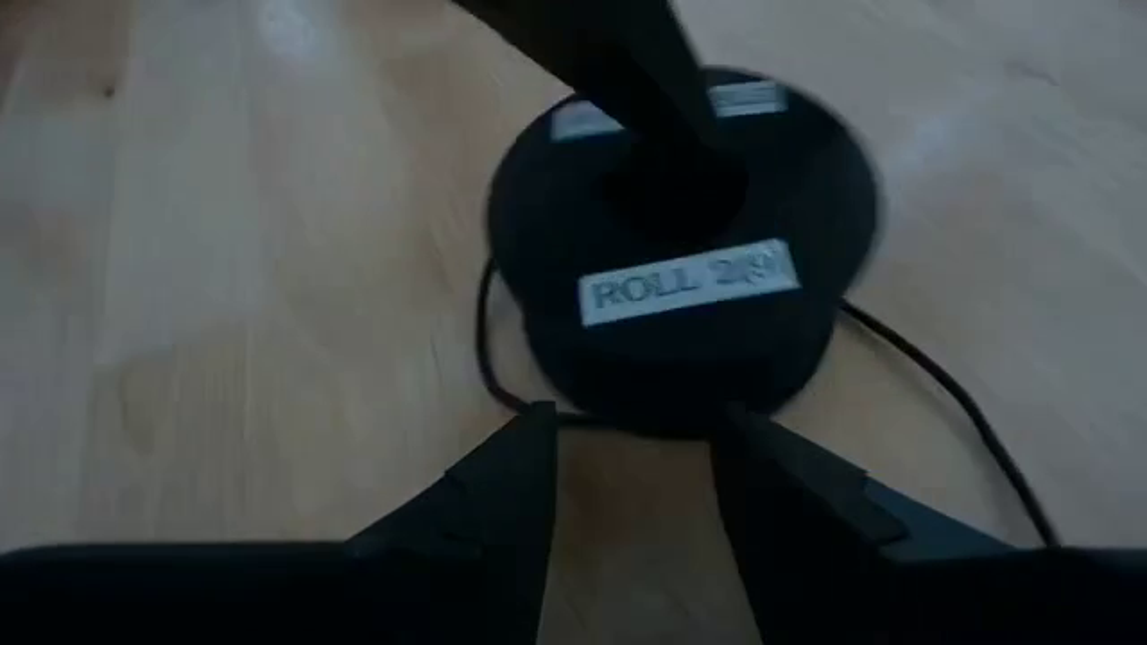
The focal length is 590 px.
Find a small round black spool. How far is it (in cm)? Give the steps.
Pixel: (651, 369)
Edges: (501, 273), (866, 253)
Span in pixels = √((866 - 501)² + (273 - 253)²) = 366 px
Physical span ≈ 5.8 cm
Depth = focal length · physical span / span in pixels = 590 · 5.8 / 366 = 9.3 cm
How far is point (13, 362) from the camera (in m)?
0.141
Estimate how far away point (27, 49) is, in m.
0.235
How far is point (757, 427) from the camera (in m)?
0.092
